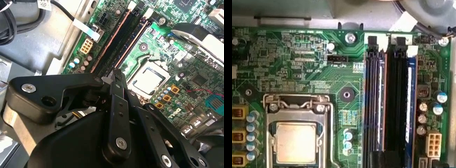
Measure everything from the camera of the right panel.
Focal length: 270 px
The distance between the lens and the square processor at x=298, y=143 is 21.2 cm.
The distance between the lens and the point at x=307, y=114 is 21.0 cm.
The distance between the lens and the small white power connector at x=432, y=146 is 20.6 cm.
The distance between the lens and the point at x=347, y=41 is 20.8 cm.
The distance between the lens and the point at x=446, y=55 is 20.9 cm.
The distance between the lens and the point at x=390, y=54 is 19.8 cm.
